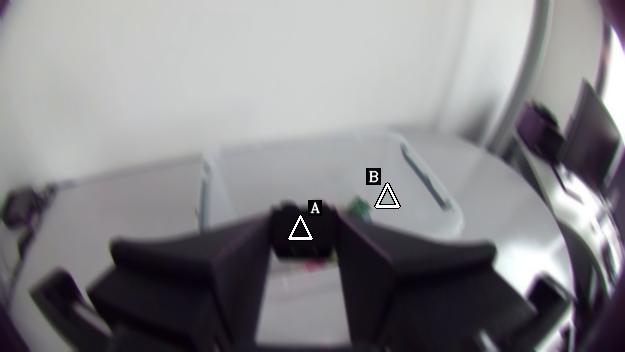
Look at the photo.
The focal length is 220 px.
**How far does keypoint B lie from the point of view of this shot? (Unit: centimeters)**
Maybe 34.4 cm.

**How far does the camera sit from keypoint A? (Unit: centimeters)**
Approximately 9.9 cm.

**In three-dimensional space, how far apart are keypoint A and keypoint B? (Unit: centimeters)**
That's roughly 28.4 cm.

